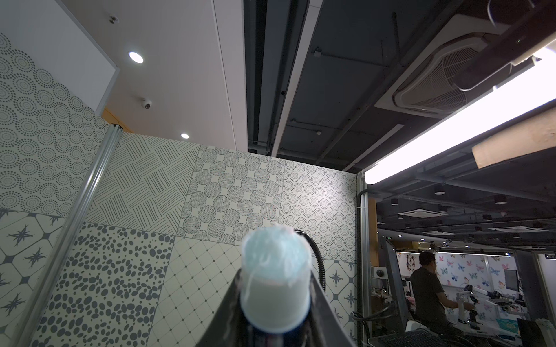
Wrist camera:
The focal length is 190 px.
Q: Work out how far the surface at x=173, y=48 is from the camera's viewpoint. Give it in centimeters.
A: 187.8 centimeters
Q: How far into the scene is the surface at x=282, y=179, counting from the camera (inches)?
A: 31.6 inches
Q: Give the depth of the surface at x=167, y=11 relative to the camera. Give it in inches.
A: 61.5 inches
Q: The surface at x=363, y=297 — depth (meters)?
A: 0.680 meters
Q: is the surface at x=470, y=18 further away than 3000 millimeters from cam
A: no
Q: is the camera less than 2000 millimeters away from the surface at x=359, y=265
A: yes
